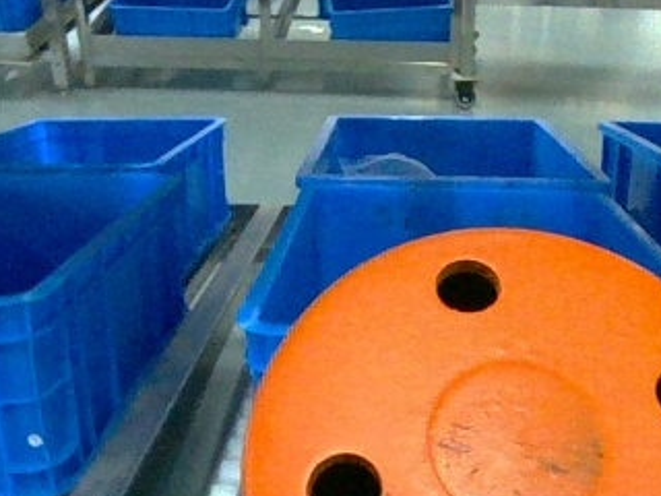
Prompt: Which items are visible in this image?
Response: Blue plastic crates, an orange disc with holes, metal frames and a caster wheel

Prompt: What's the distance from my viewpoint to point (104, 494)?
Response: The depth of point (104, 494) is 57.6 centimeters.

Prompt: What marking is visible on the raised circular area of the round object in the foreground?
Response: The raised circular area bears dark scuffs and scratches.

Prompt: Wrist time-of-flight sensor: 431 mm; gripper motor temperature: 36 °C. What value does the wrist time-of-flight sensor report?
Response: 431 mm

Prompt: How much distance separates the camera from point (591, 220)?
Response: The z-distance from the camera to point (591, 220) is 87.1 centimeters.

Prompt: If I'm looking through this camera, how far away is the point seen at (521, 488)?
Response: From where the picture was taken, the point seen at (521, 488) is about 6.2 centimeters away.

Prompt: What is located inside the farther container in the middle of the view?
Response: A piece of clear, film-like material

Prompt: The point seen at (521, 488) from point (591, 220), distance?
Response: A straight line from the point seen at (521, 488) to point (591, 220) would be 85.1 centimeters long.

